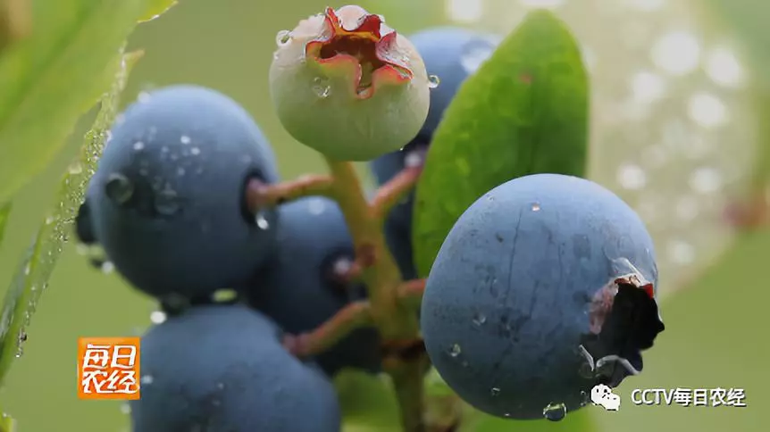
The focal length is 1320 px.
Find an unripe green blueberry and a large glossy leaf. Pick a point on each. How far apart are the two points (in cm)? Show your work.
Unripe green blueberry: pixel (348, 85), depth: about 7.7 cm
Large glossy leaf: pixel (506, 127), depth: about 8.7 cm
Gap in the image plane: about 1.0 cm
Depth gap = 8.7 - 7.7 = 1.0 cm
Distance = sqrt(gap in the image plane^2 + depth gap^2) = sqrt(1.0^2 + 1.0^2) = 1.4 cm
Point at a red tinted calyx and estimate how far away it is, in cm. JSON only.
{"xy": [359, 50], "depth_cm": 7.7}
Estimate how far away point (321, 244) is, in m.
0.102
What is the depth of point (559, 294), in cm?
7.4
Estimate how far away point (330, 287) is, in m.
0.103
